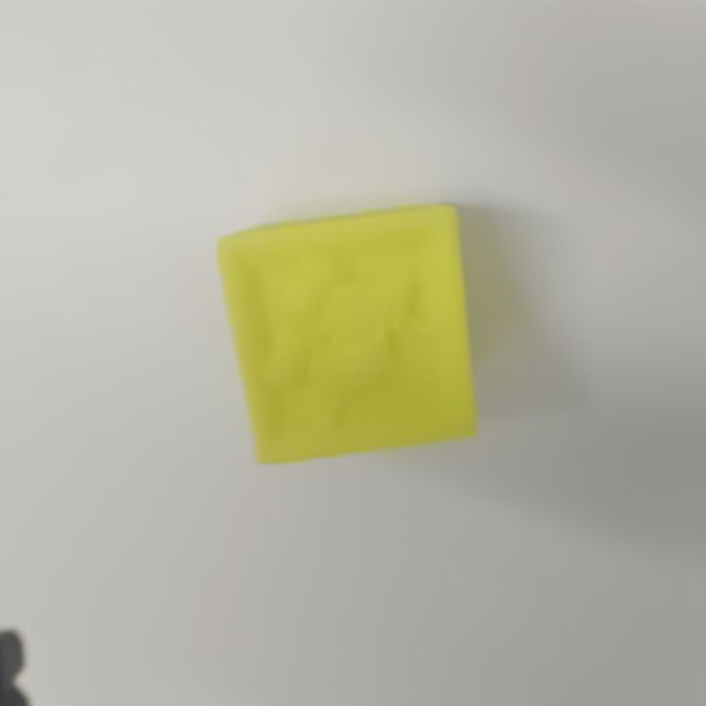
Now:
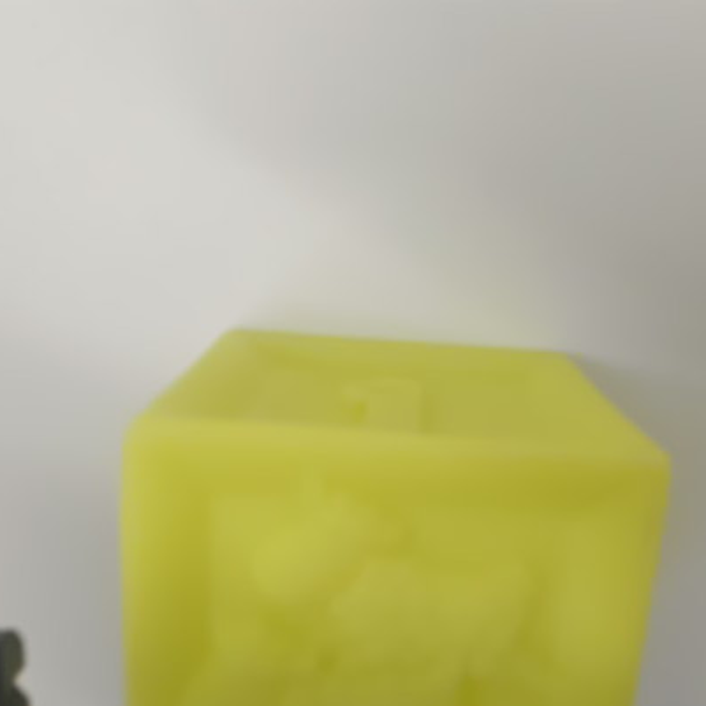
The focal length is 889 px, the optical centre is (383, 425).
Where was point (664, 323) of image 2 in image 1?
[488, 174]
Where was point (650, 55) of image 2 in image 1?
[445, 32]
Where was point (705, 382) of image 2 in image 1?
[518, 203]
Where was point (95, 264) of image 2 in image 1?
[176, 206]
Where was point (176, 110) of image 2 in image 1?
[204, 113]
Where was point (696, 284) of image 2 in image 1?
[500, 149]
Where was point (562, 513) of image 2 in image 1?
[416, 245]
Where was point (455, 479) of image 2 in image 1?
[365, 240]
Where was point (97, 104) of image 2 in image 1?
[163, 119]
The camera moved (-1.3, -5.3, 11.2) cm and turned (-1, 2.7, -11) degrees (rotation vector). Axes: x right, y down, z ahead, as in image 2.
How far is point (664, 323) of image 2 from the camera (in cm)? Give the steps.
Match in image 1: (488, 174)
Lens distortion: small
With the camera's turn undone = (488, 174) rotated by (1, -2.7, 11) degrees = (494, 179)
Disparity in x = 494 - 664 = -170 px
Pixels from centre = 494 - 383 = 111 px
Depth = (focal length * move right - pixels from centre * move ahead) / disparity = (889 * (-1.3) - 111 * 11.2) / (-170) = (-1155.7 - 1243.2) / (-170) = -2398.9 / (-170) = 14.1 cm
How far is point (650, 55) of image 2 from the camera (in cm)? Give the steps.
Match in image 1: (445, 32)
Lens distortion: small
With the camera's turn undone = (445, 32) rotated by (1, -2.7, 11) degrees = (479, 30)
Disparity in x = 479 - 650 = -171 px
Pixels from centre = 479 - 383 = 96 px
Depth = (focal length * move right - pixels from centre * move ahead) / disparity = (889 * (-1.3) - 96 * 11.2) / (-171) = (-1155.7 - 1075.2) / (-171) = -2230.9 / (-171) = 13.0 cm
